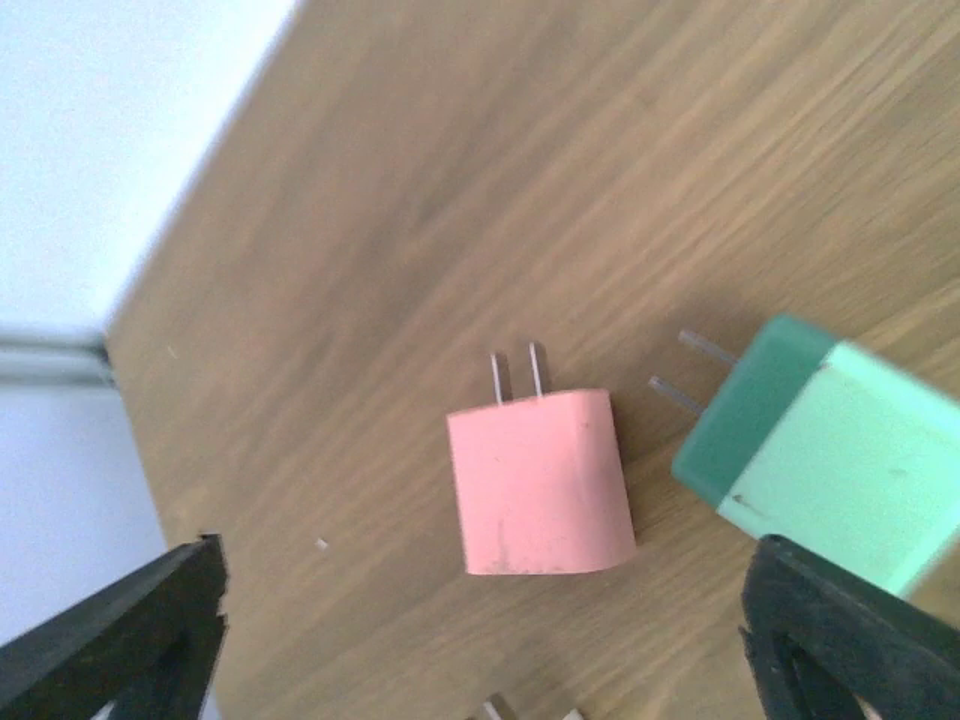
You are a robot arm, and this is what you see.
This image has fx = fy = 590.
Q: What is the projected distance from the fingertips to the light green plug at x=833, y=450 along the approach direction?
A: around 2 cm
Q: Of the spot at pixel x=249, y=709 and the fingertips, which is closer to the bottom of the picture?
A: the spot at pixel x=249, y=709
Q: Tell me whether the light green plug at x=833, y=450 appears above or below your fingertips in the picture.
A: above
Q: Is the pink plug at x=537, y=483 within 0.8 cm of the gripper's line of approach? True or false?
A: false
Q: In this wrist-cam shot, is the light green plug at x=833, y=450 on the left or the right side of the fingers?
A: right
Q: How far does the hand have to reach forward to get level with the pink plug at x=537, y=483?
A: around 4 cm
